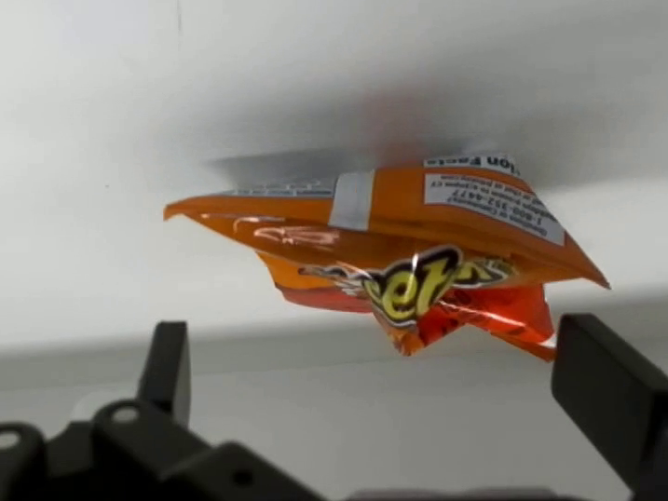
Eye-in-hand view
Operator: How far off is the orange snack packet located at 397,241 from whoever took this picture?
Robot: 19.6 cm.
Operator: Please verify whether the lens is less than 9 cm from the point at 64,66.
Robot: No.
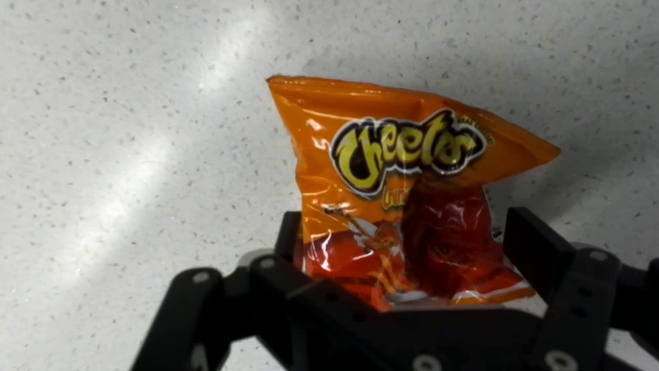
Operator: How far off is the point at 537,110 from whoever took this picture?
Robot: 18.6 cm.
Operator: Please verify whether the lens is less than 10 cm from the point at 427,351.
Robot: Yes.
